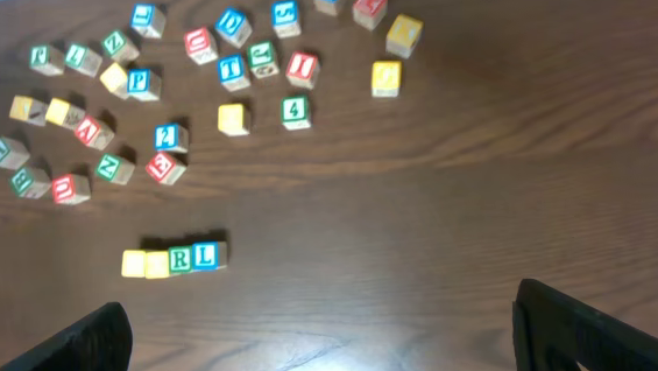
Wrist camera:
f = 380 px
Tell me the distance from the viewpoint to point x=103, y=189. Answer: 49.3 cm
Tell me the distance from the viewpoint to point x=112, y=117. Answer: 50.6 cm
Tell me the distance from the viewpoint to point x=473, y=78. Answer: 45.1 cm
